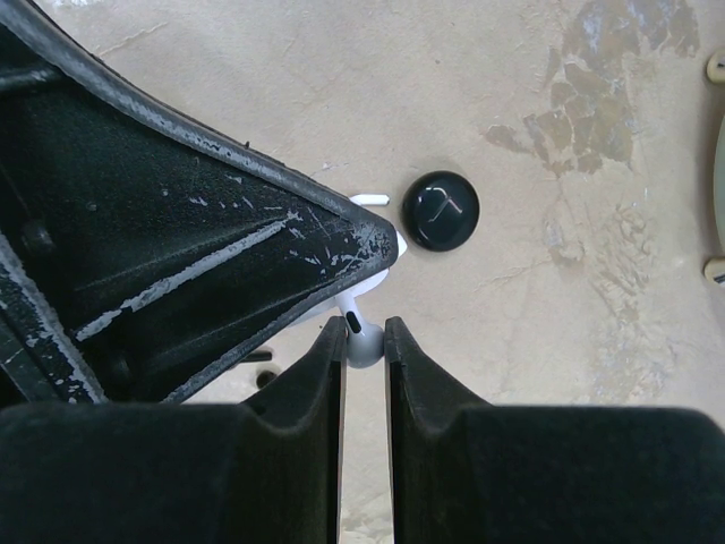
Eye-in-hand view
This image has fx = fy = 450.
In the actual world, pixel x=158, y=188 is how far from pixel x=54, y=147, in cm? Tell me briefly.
1.7 cm or so.
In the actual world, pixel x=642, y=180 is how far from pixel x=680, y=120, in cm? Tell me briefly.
4.9 cm or so.
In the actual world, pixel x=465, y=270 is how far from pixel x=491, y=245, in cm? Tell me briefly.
2.5 cm or so.
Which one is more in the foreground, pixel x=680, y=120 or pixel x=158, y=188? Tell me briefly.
Pixel x=158, y=188 is nearer the lens.
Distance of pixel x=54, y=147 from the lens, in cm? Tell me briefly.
That's 7.3 cm.
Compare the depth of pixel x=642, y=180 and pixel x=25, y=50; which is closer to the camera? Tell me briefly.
It's pixel x=25, y=50.
